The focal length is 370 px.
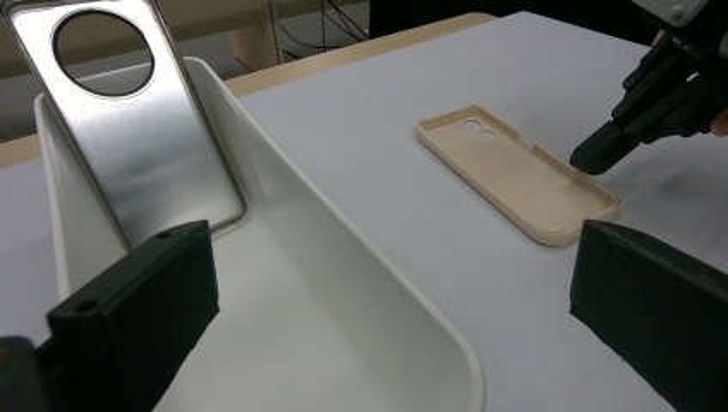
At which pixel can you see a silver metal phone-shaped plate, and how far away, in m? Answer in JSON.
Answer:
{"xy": [129, 129], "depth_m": 0.236}

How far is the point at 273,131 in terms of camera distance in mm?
360

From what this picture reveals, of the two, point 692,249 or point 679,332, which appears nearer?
point 679,332

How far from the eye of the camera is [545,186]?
11.88 inches

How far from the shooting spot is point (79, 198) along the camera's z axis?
19.9 centimetres

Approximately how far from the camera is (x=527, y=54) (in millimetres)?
501

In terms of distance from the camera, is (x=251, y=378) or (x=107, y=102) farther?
(x=107, y=102)

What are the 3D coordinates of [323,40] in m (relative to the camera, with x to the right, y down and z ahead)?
(-0.233, -0.967, 2.161)

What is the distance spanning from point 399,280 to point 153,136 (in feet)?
0.668

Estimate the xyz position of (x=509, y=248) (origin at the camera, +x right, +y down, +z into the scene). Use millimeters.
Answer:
(99, 28, 255)

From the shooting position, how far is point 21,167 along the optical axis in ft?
1.066

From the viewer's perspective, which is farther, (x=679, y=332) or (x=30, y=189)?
(x=30, y=189)

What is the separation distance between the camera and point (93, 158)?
226 mm

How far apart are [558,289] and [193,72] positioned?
0.918ft

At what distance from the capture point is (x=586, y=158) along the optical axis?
0.285 meters

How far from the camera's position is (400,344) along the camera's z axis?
14.6 centimetres

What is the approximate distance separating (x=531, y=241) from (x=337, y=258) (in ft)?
0.523

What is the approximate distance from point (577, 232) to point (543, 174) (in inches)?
2.64
